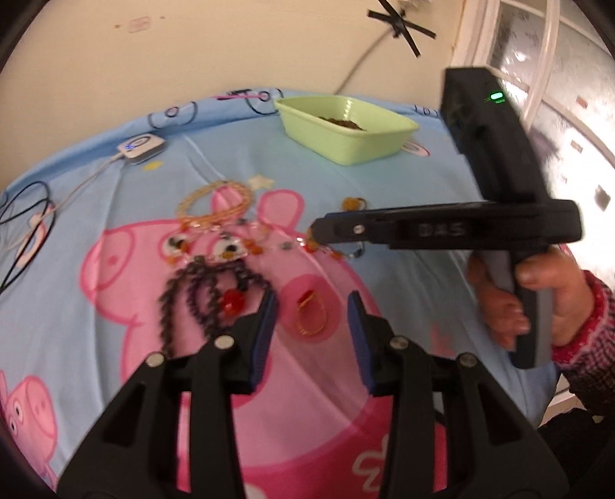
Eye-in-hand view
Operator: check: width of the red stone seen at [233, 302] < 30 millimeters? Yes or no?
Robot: Yes
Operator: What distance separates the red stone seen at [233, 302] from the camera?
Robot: 137 millimeters
